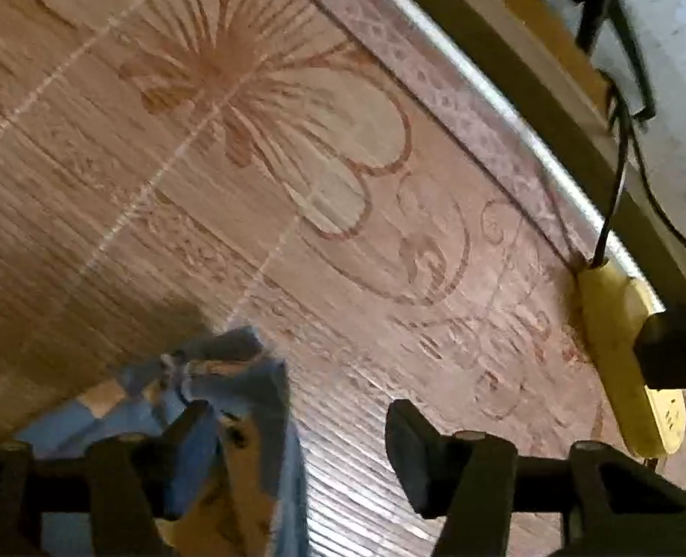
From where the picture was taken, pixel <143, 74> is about 204 millimeters away.
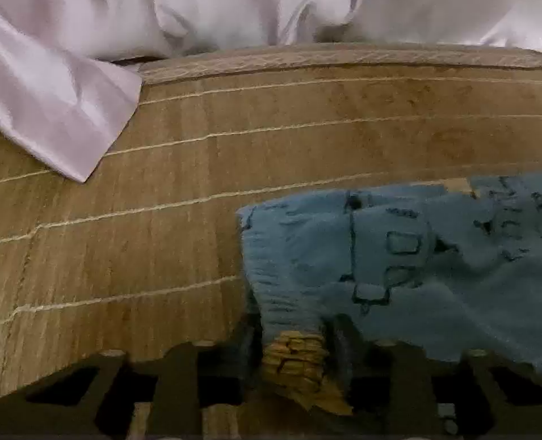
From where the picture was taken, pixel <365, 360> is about 96 millimeters away.
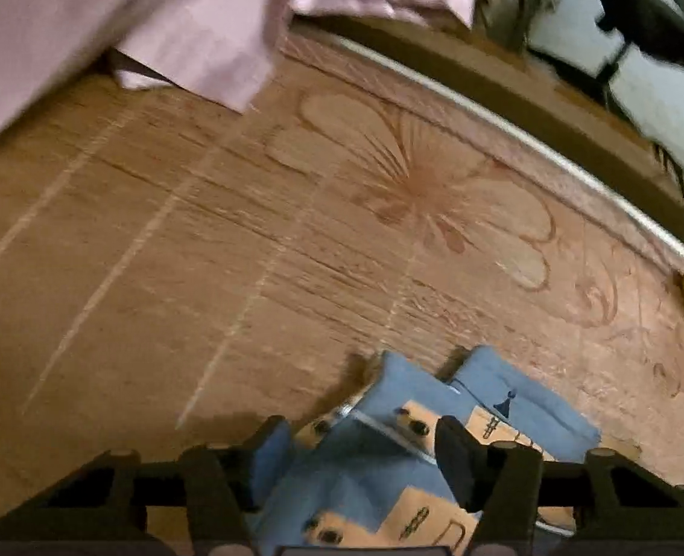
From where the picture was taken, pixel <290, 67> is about 285 millimeters away.
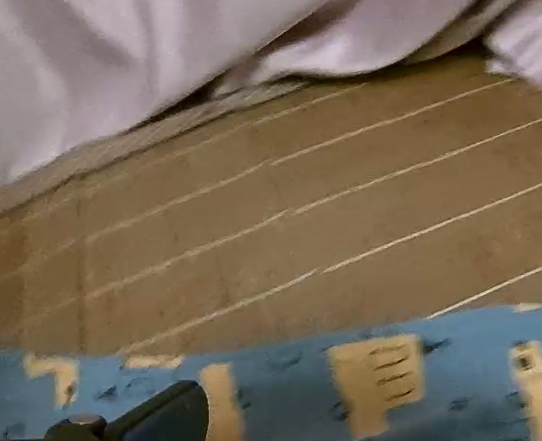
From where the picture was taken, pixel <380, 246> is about 326 millimeters away.
